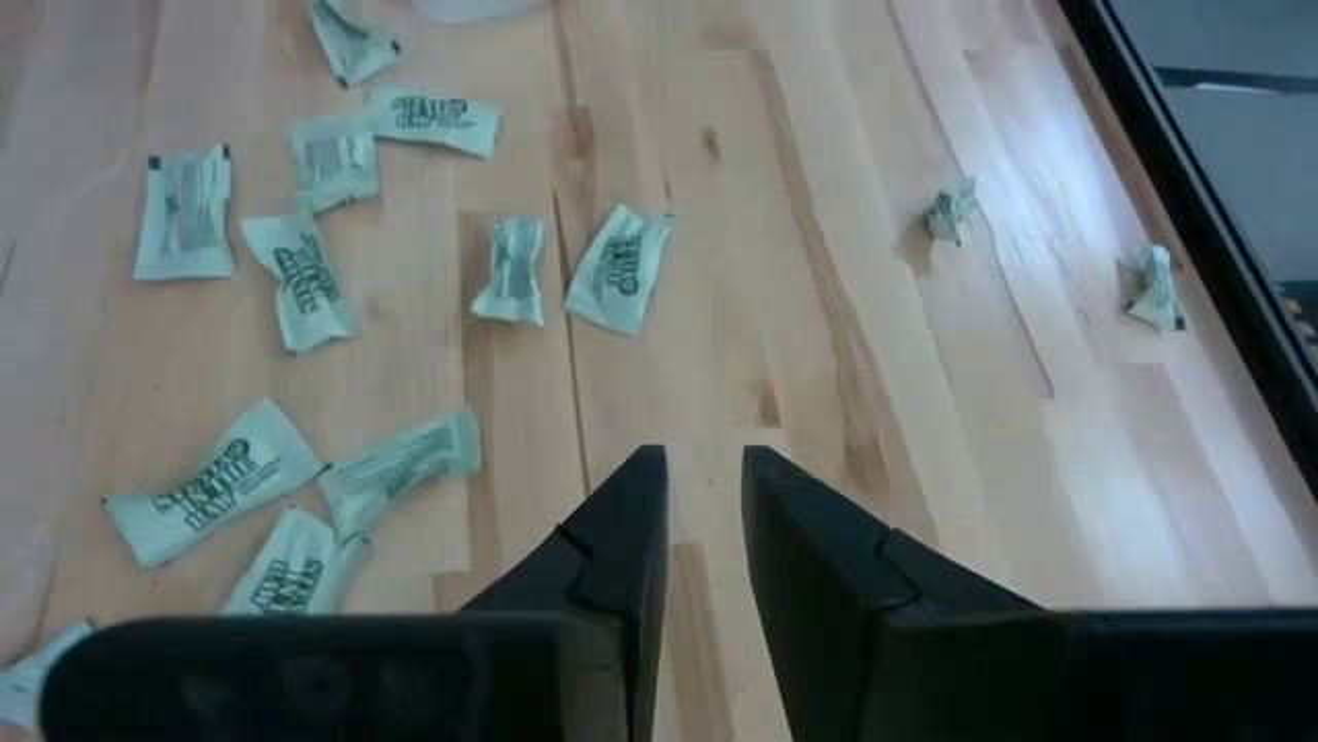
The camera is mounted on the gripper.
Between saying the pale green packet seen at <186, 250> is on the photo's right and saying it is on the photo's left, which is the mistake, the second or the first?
the first
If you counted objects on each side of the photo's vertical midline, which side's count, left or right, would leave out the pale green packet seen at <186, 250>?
right
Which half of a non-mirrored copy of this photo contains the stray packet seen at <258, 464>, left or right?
left
